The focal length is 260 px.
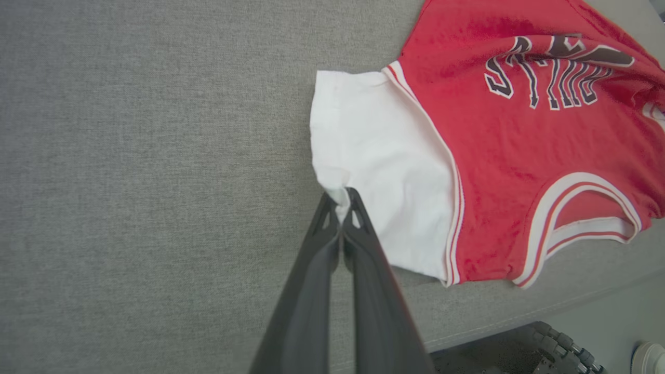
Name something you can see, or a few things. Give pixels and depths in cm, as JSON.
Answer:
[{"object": "white sleeve", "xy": [378, 171], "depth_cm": 16.7}]

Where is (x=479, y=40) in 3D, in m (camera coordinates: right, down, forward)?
(0.127, -0.118, 0.213)

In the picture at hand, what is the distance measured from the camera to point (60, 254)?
128mm

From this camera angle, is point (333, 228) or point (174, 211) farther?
point (174, 211)

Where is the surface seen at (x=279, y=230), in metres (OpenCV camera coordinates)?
(-0.032, 0.032, 0.157)

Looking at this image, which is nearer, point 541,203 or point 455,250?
point 455,250

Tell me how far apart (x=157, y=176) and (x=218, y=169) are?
34 millimetres

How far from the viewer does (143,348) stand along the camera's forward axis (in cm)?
13.3

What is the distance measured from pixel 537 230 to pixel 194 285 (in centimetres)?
25.0

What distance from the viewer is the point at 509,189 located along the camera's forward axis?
0.20 metres

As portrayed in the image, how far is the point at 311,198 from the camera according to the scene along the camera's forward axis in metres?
0.16

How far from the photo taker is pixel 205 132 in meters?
0.15

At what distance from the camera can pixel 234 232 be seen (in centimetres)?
15.1

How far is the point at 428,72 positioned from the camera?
19.5 centimetres

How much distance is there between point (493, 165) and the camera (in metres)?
0.20

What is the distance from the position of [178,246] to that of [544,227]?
0.27 meters

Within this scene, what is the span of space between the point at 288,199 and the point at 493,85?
0.20m

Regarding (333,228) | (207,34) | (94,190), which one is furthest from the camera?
(207,34)
